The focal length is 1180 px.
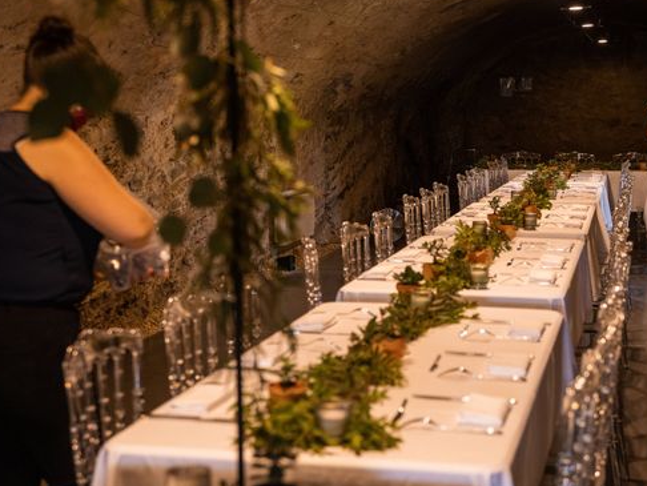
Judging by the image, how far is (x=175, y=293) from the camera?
30.1 feet

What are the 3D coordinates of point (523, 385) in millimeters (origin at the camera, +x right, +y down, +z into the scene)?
(648, 461, 3817)

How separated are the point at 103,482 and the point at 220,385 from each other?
651 millimetres

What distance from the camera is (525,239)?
753 cm

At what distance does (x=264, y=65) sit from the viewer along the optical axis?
2157mm

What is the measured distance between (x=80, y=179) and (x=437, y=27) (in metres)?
10.9

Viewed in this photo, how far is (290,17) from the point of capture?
9.29m

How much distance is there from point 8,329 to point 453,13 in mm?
10682

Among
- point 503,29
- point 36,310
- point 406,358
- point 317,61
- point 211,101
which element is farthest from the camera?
point 503,29

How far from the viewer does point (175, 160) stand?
8.99 m

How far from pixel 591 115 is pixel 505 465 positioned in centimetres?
1736

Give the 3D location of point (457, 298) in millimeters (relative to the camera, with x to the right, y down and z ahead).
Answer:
(591, 247, 5218)

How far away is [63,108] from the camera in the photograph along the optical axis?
1834 mm

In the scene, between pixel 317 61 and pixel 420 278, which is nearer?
pixel 420 278

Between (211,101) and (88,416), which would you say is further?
(88,416)

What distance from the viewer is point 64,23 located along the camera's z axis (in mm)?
3208

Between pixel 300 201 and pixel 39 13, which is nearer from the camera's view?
pixel 300 201

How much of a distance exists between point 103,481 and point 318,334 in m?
1.52

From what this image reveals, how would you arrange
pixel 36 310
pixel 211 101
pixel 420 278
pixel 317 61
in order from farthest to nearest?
pixel 317 61
pixel 420 278
pixel 36 310
pixel 211 101

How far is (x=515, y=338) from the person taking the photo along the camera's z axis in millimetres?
4512

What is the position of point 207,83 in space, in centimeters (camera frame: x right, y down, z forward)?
(-20, -27, 203)

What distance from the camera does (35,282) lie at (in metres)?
3.39

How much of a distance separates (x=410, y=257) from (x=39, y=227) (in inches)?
145
